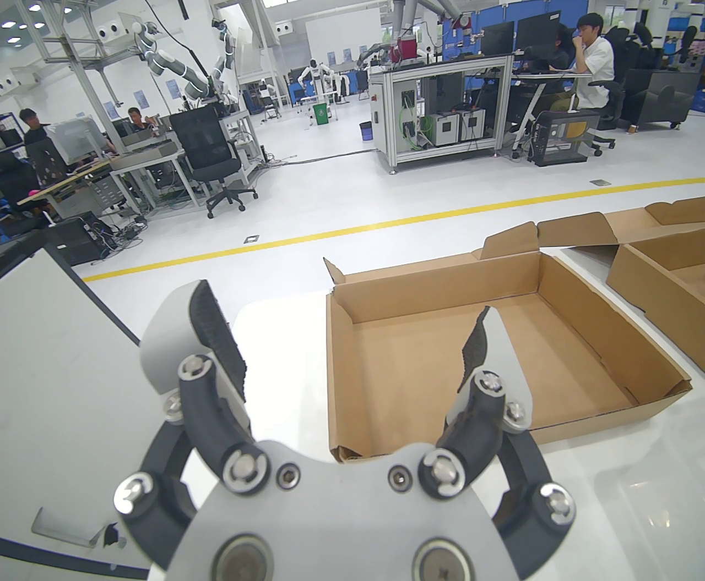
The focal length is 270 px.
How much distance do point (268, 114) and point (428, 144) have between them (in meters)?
4.829

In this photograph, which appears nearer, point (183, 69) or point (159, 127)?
point (183, 69)

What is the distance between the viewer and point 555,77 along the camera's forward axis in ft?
7.359

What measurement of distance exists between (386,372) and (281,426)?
145 mm

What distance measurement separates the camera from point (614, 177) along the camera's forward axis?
2.097m

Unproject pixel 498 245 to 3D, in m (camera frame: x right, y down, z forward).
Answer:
(0.298, -0.094, 0.499)

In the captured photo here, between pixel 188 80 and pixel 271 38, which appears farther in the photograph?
pixel 271 38

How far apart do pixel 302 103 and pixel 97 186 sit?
494.5 cm

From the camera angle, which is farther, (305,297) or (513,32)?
(513,32)

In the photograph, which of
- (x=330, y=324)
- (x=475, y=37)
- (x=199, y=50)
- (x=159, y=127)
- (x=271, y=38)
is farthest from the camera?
(x=271, y=38)

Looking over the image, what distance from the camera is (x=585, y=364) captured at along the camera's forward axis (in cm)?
29.4

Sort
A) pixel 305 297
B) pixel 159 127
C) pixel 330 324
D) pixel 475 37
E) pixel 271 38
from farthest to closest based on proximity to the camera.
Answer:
pixel 271 38, pixel 159 127, pixel 475 37, pixel 305 297, pixel 330 324

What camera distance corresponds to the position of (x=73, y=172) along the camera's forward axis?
2.820m

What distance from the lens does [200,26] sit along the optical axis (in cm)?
327.3

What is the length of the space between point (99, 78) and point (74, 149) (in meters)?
1.317

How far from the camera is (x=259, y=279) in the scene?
185.7 cm

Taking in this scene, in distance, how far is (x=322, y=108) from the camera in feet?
18.029

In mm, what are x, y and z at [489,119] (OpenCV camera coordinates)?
(1625, -1940, 2808)

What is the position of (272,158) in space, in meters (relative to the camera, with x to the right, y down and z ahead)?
(-1.109, -2.136, 4.085)

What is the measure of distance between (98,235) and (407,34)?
150.55 inches

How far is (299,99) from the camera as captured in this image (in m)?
6.069

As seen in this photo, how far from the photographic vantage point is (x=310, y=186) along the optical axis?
306.2cm

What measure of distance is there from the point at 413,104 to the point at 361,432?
318.7 centimetres
